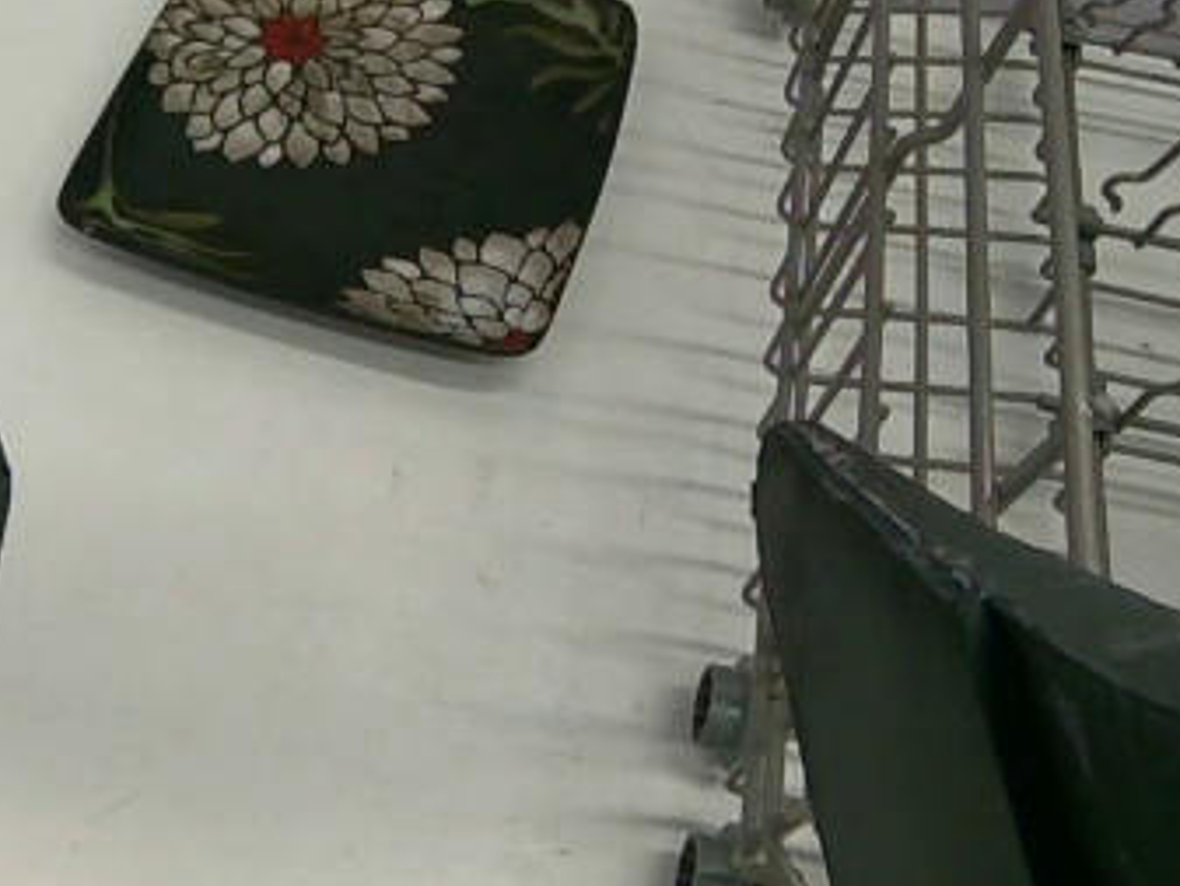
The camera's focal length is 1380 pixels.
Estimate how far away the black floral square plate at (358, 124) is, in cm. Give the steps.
Real size ≈ 19.5 cm
Opposite edges: (129, 63), (599, 191)
Size in pixels = √((599 - 129)² + (191 - 63)²) = 487 px
Depth = focal length × real size / size in pixels = 1380 × 19.5 / 487 = 55.3 cm
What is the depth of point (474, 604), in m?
0.459
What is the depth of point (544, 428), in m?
0.498
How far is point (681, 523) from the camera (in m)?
0.481
